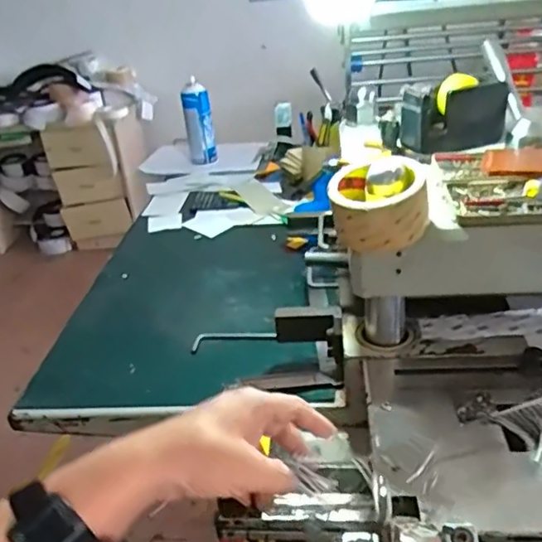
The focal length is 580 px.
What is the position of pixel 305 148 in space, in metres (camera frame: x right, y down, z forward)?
(0.073, -0.258, 1.213)

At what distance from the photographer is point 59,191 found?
8.817 feet

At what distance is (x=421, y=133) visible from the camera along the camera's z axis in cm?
71.0

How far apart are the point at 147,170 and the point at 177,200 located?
0.174m

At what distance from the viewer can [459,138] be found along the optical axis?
28.76 inches

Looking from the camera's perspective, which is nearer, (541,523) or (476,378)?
(541,523)

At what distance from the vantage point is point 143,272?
3.137ft

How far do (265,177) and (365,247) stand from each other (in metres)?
0.781

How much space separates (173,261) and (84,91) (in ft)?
5.876

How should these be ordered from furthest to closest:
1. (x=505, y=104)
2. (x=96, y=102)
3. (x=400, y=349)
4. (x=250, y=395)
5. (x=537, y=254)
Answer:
(x=96, y=102) > (x=505, y=104) > (x=400, y=349) > (x=537, y=254) > (x=250, y=395)

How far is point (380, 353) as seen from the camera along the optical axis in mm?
624

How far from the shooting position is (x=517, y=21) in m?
1.015

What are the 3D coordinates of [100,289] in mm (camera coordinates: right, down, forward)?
(-266, 29, 898)

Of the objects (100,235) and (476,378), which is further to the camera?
(100,235)

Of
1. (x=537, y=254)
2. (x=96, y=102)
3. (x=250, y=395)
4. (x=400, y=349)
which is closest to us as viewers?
(x=250, y=395)

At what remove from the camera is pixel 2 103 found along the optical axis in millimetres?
2428

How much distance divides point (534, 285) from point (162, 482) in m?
0.401

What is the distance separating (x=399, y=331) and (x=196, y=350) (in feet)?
0.918

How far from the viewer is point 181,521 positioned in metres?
1.577

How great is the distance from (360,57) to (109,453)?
88.5 cm

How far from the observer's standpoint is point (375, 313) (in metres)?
0.627

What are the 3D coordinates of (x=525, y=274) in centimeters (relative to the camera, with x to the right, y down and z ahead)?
(24.8, 0.4, 56.3)

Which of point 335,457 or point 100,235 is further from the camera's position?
point 100,235
